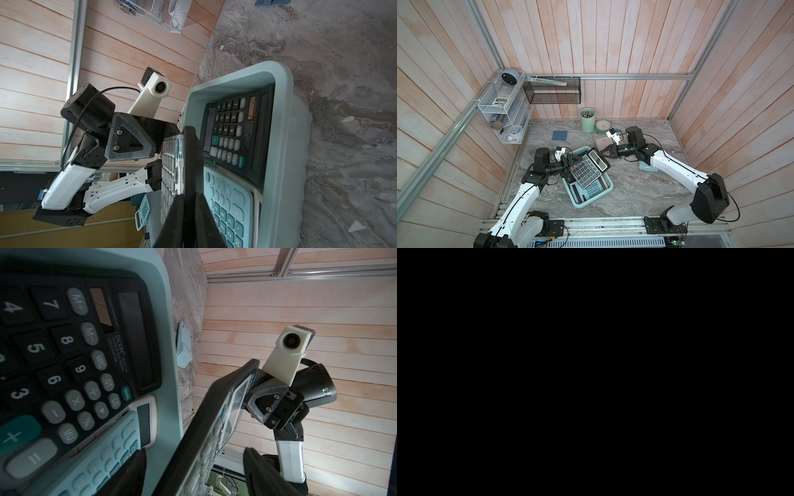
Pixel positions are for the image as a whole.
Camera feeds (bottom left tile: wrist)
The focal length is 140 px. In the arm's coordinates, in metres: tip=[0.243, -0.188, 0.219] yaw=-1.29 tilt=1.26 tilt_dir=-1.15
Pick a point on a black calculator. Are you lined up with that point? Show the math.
Black calculator: pixel (64, 344)
Spot straight below the gripper: (93, 424)
Gap right in the image ≈ -0.005 m
Gap up in the image ≈ 0.067 m
Image right, in the arm's axes = (cos(yaw), sin(yaw)) = (cos(-1.29), sin(-1.29)) = (0.277, -0.961)
Image up, in the arm's axes = (-sin(yaw), cos(yaw)) = (0.961, 0.277)
Move = gap right · image right + gap up · image up = -0.005 · (0.277, -0.961) + 0.067 · (0.961, 0.277) = (0.063, 0.023) m
Target = tip + move = (0.243, -0.188) + (0.063, 0.023) = (0.306, -0.165) m
Distance to move = √(0.063² + 0.023²) = 0.067 m
Lined up (within 0.02 m)? 0.067 ≥ 0.02, so no
